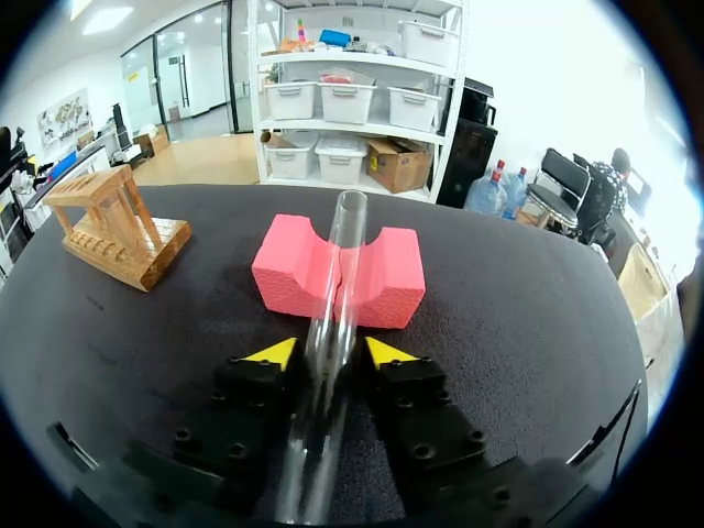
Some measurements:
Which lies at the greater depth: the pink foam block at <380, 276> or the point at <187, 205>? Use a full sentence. When the pink foam block at <380, 276> and the point at <187, 205> are compared by camera distance, the farther is the point at <187, 205>.
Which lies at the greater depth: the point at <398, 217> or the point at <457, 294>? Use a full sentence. When the point at <398, 217> and the point at <457, 294> are compared by camera distance, the farther is the point at <398, 217>.
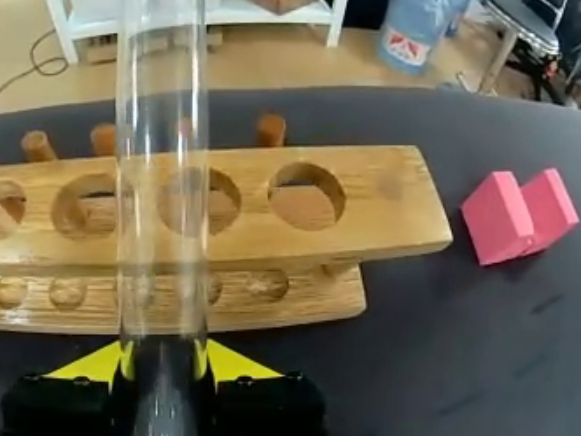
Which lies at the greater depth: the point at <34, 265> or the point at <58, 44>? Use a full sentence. When the point at <34, 265> and the point at <58, 44> are compared by camera distance, the farther is the point at <58, 44>.
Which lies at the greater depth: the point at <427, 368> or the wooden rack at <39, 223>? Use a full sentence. When the point at <427, 368> and the wooden rack at <39, 223> are compared by camera distance, the farther is the point at <427, 368>.
